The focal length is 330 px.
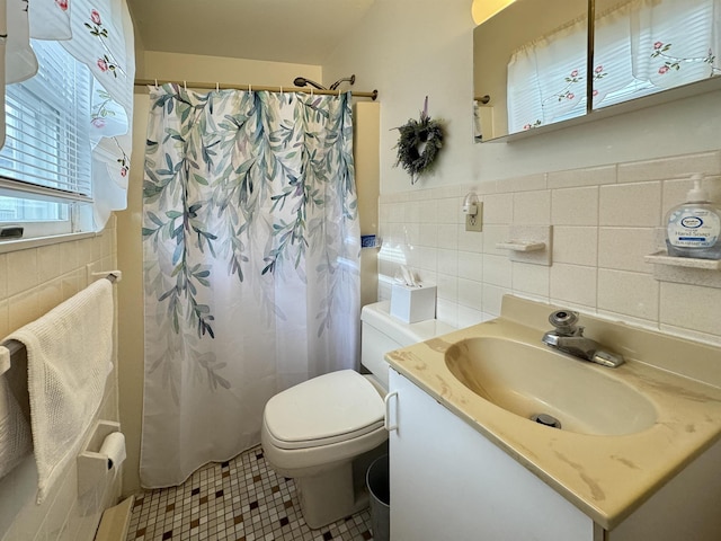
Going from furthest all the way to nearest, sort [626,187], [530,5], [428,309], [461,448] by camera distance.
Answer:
[428,309] > [530,5] > [626,187] > [461,448]

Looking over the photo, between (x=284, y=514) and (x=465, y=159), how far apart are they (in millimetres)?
1610

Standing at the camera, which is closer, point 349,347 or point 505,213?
point 505,213

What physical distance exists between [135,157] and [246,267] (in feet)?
2.15

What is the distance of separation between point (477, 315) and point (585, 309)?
0.36 metres

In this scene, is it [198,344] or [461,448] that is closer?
[461,448]

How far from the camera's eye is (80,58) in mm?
777

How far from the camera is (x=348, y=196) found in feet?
5.61

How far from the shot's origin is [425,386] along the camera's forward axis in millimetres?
731

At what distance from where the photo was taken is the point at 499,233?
110cm

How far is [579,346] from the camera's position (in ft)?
2.62

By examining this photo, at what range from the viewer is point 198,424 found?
1.60 metres

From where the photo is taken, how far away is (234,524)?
52.4 inches

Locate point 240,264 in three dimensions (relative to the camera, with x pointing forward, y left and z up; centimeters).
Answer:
(160, 58, 3)

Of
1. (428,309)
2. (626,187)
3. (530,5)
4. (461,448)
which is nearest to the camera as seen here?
(461,448)

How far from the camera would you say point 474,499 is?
0.62 metres

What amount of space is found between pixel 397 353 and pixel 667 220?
0.68m

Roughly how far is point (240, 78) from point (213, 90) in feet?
3.04

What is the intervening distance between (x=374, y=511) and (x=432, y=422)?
0.68 metres

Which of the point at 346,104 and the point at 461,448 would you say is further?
the point at 346,104

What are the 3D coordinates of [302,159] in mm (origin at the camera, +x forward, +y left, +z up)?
(1644, 290, 555)

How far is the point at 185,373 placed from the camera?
154cm

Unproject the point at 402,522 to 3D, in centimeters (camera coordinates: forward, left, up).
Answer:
(87, -11, -66)
